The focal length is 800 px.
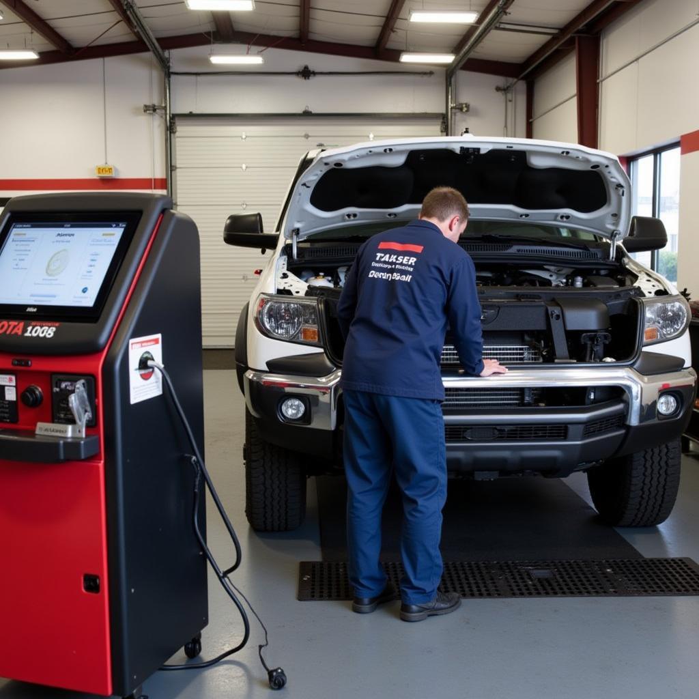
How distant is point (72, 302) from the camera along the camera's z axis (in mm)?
1994

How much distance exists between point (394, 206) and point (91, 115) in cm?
1017

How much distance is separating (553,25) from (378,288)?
9.34 m

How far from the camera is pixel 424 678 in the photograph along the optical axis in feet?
7.79

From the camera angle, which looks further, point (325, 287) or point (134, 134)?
point (134, 134)

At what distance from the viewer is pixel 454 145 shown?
3389 millimetres

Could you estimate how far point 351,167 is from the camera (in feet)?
11.8

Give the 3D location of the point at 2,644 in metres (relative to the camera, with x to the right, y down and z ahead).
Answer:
(-0.91, 0.77, 2.09)

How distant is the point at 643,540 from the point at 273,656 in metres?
1.86

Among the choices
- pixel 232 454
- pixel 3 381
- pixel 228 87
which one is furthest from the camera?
pixel 228 87

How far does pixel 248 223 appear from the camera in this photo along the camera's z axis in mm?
4012

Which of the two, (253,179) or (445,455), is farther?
(253,179)

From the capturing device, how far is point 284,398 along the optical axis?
3.06 meters

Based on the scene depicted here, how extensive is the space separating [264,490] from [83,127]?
35.2ft

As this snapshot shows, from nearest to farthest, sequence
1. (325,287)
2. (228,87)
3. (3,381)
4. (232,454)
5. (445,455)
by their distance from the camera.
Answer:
(3,381) < (445,455) < (325,287) < (232,454) < (228,87)

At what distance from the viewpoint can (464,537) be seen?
3598 mm

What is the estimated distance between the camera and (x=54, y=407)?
6.42 feet

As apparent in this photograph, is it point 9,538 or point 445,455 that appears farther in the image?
point 445,455

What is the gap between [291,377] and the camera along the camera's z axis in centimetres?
305

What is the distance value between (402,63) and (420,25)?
4.90 ft

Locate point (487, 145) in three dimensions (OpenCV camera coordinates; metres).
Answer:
(0.58, -0.87, 3.40)

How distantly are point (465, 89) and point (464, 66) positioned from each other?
1.16ft

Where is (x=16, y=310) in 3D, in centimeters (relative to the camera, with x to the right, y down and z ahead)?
(-85, -10, 204)
